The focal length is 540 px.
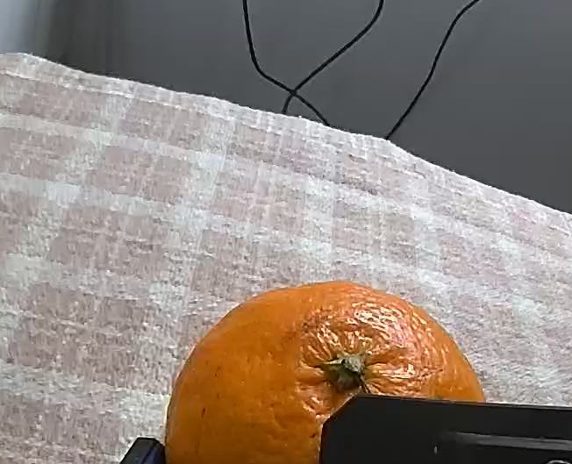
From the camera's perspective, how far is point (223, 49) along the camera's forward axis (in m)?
0.494

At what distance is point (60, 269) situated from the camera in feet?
0.513

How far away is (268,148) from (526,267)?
13.1 cm

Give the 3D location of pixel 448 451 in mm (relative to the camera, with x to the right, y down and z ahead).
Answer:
(23, 31, 70)

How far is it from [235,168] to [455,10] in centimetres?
35.8

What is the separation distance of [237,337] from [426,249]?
0.131m

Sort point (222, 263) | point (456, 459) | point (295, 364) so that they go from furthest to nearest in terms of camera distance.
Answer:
point (222, 263) > point (295, 364) > point (456, 459)

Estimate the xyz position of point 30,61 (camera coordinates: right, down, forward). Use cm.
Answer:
(-12.6, -8.6, 23.5)

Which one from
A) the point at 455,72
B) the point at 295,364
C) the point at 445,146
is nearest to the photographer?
the point at 295,364

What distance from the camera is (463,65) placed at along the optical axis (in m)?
0.512

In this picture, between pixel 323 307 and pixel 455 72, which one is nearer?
pixel 323 307

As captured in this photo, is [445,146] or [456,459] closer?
[456,459]

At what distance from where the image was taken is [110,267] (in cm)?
16.3

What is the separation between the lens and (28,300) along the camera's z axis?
145 millimetres

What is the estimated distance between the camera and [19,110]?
208 mm

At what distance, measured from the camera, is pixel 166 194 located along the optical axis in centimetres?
19.6

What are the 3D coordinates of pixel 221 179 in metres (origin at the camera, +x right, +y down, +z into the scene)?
(-0.025, -0.021, 0.211)

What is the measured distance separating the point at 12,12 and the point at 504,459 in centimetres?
42.5

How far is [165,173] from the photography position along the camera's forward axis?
0.204m

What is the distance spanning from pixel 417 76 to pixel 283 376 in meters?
0.479

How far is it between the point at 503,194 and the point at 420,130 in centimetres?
29.9

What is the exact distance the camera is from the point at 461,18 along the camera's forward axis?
0.475m
